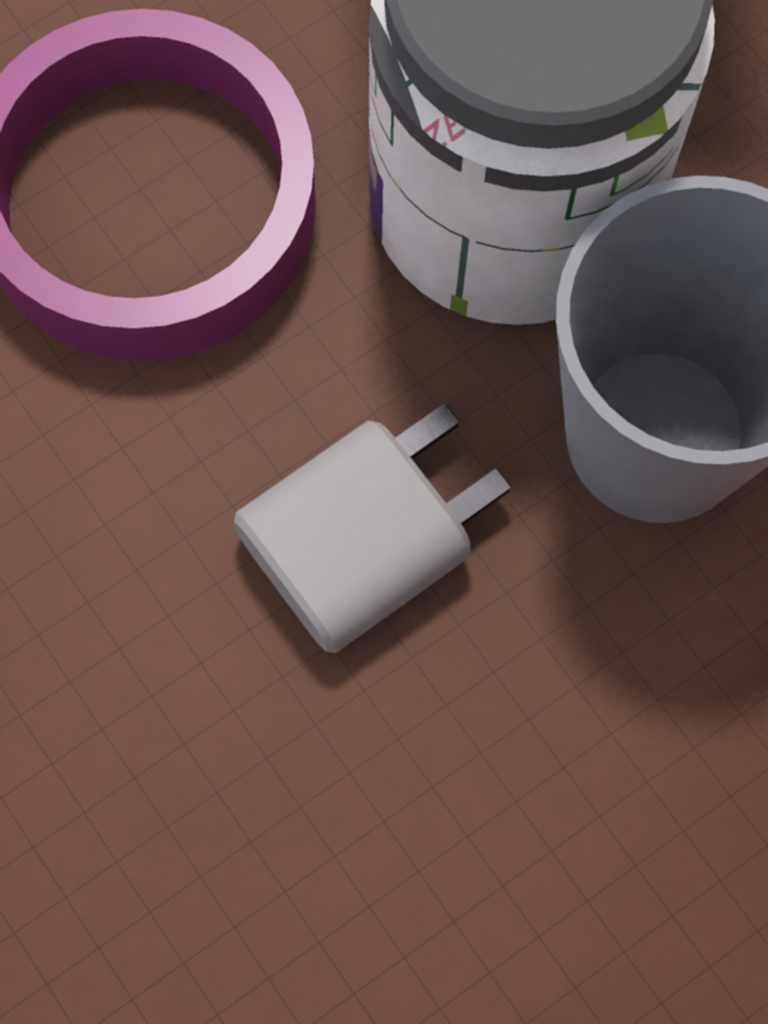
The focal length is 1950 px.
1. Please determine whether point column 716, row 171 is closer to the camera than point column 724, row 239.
no
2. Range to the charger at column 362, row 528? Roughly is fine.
49 cm
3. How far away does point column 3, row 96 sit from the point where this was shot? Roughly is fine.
52 cm
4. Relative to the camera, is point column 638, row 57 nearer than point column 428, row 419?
yes
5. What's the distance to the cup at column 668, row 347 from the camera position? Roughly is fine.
52 cm
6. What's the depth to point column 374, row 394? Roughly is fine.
52 cm
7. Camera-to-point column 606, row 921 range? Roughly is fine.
48 cm
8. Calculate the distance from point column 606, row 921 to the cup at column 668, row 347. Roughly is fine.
15 cm
